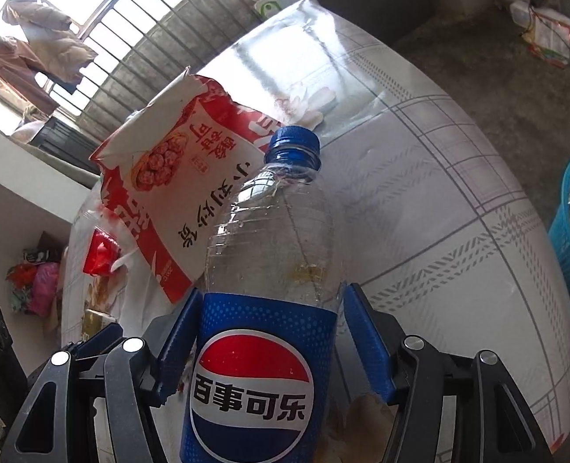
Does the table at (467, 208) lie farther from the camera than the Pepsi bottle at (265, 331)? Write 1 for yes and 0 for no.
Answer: 1
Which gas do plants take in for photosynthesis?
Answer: Carbon dioxide
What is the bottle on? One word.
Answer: Table
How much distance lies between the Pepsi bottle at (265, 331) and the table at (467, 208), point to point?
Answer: ~11.9 centimetres.
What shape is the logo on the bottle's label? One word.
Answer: Circle
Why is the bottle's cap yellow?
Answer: The bottle's cap is blue, not yellow.
